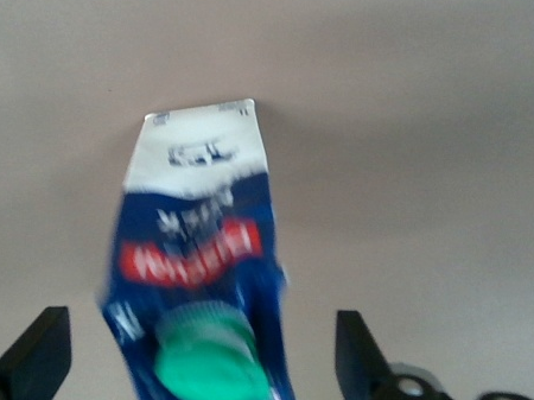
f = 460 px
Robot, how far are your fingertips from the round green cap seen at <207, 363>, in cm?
approx 1.9 cm
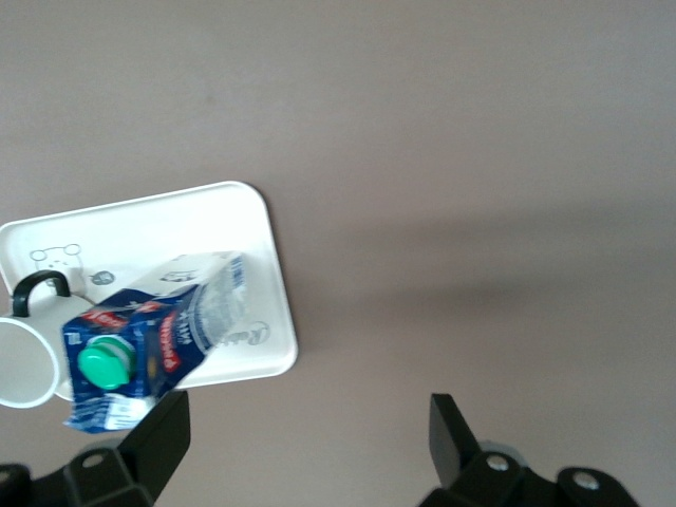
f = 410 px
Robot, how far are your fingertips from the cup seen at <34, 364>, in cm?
approx 43.9 cm
